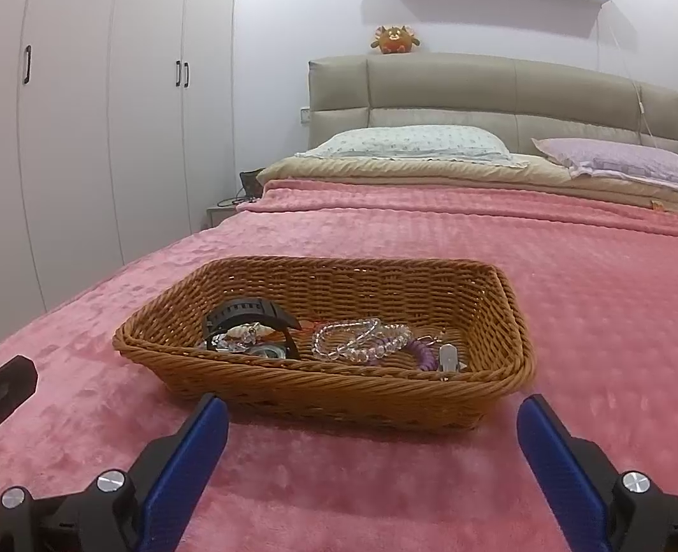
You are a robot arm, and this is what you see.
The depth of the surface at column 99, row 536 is 5.0 centimetres.
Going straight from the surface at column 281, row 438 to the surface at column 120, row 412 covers 13.4 centimetres.
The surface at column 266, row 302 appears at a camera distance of 27.1 centimetres.
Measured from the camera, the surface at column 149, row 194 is 148.6 centimetres away.
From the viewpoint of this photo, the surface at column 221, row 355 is 22.6 centimetres away.
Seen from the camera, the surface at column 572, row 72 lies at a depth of 141.9 centimetres.
